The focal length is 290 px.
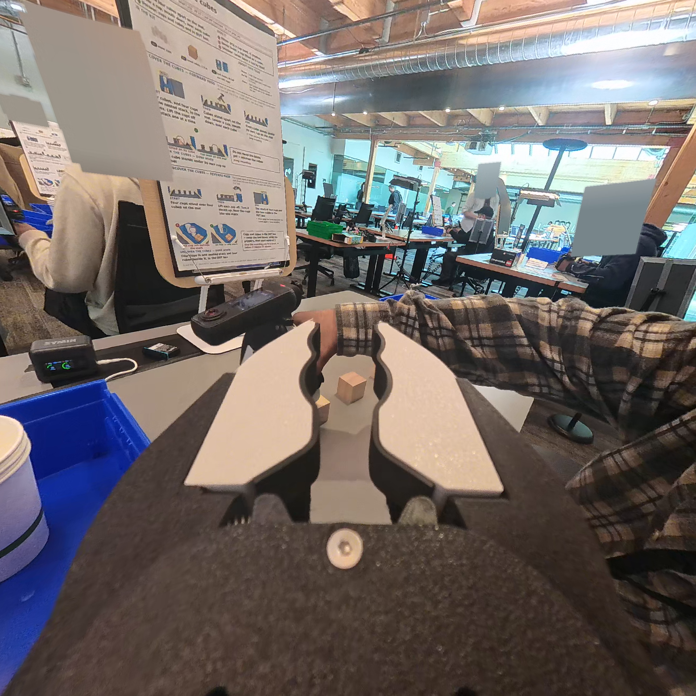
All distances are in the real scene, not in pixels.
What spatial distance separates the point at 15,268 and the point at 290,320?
13.440 feet

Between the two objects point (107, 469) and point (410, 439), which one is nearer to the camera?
point (410, 439)

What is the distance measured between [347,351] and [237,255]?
1.332 feet

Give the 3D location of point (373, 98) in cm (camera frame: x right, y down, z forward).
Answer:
(41.3, -398.5, 465.5)

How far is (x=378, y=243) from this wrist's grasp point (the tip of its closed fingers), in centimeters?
313.6

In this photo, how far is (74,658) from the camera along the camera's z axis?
3.8 cm

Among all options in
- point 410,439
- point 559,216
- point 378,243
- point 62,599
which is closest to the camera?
point 62,599

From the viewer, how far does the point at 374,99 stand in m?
4.669

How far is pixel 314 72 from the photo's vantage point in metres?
4.535

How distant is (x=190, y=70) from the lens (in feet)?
1.611

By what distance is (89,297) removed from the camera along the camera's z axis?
1089mm

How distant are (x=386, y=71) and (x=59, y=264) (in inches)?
187.90

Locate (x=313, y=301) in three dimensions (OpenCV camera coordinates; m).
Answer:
(-0.122, -0.164, 1.038)

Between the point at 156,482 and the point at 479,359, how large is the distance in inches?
14.83

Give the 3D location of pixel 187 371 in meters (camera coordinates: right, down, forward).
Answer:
(-0.311, 0.045, 0.566)

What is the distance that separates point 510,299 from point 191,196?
564 millimetres

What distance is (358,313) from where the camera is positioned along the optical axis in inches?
14.34

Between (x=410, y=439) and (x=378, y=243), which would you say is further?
(x=378, y=243)

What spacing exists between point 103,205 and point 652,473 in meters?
1.372

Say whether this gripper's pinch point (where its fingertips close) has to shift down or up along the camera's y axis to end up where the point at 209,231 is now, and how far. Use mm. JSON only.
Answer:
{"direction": "up", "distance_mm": 218}

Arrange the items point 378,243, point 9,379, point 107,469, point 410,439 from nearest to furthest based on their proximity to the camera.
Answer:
1. point 410,439
2. point 107,469
3. point 9,379
4. point 378,243

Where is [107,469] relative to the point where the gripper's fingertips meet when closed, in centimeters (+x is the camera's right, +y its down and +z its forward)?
(-29.4, 15.9, 21.4)

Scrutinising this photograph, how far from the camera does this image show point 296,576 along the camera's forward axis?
4.6 cm

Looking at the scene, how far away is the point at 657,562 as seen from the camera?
282mm

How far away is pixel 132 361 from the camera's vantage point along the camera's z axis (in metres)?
0.555

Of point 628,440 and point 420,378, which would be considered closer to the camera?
point 420,378

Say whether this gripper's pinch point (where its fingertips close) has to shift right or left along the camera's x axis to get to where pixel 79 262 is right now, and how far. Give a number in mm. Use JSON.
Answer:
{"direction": "left", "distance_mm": 877}
